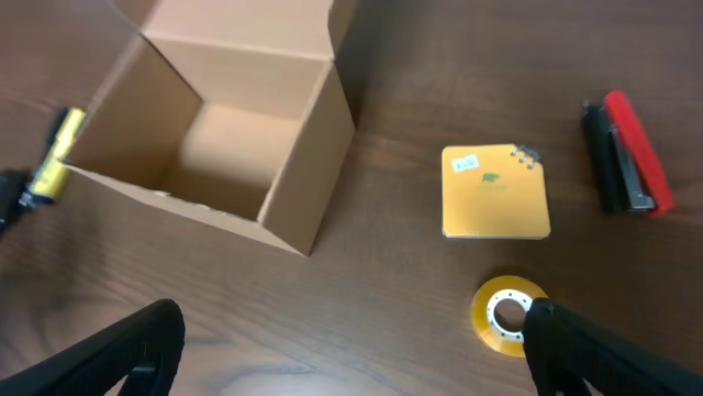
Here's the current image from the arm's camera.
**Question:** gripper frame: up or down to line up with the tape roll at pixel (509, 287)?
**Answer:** Down

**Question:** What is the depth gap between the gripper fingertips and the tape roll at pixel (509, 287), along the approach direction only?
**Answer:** Approximately 13.6 centimeters

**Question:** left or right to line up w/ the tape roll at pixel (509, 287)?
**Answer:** Right

